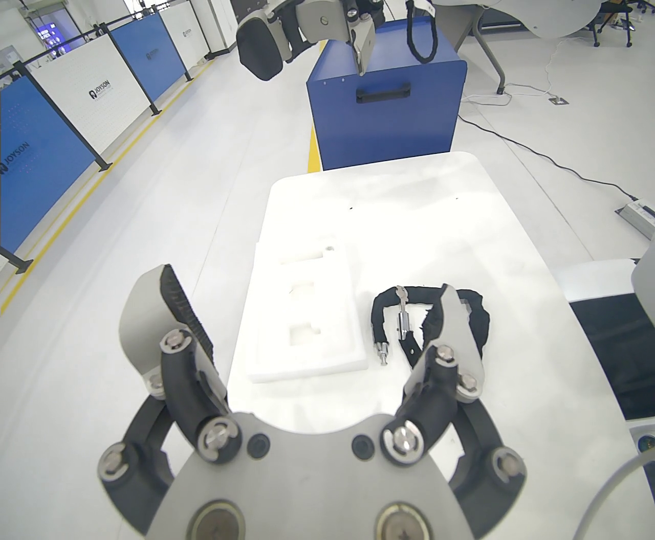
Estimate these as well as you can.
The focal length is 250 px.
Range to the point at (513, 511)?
0.26 m
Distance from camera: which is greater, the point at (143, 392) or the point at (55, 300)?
The point at (55, 300)
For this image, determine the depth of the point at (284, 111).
2.54 m
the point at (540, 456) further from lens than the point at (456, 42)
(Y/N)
N
